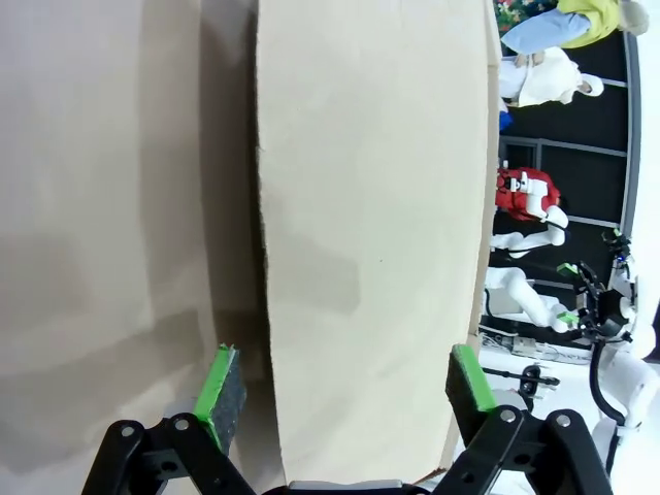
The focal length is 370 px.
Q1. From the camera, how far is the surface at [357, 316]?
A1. 166 mm

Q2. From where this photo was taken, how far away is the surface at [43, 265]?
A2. 89 mm

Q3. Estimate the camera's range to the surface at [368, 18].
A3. 132 mm

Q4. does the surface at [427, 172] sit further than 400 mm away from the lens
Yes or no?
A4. no

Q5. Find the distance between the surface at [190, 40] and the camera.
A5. 124 mm

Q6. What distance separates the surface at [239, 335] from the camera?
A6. 181 mm

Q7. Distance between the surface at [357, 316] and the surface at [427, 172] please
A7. 73 mm

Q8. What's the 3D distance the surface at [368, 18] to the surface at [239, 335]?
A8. 159 mm

